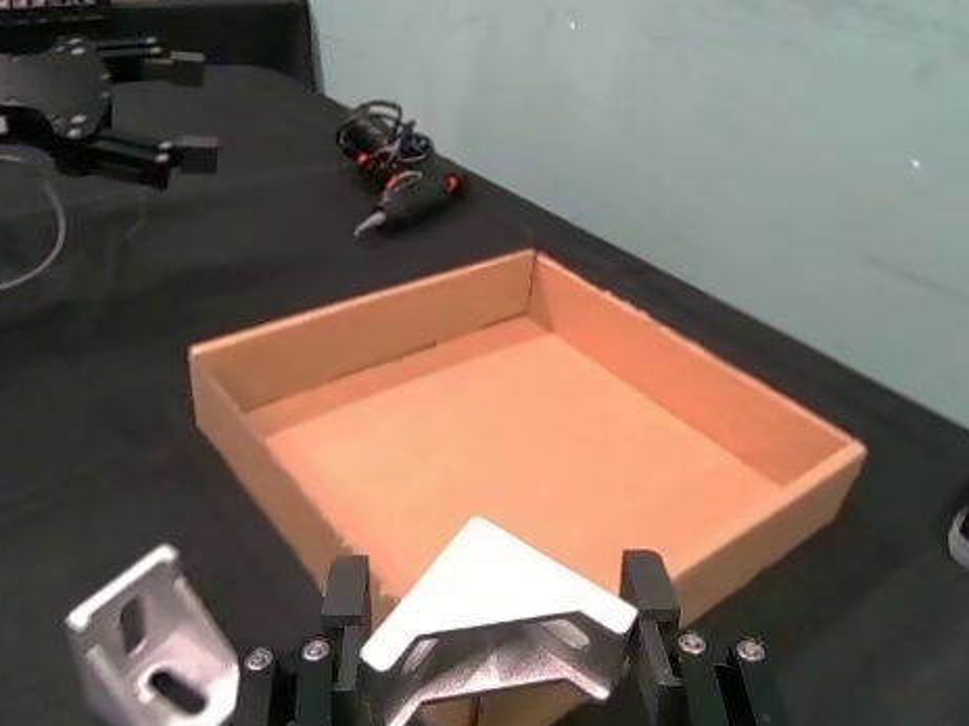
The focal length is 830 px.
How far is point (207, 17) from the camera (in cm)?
126.8
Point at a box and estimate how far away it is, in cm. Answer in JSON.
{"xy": [500, 391], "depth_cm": 41.2}
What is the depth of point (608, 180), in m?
0.94
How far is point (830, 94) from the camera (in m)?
0.70
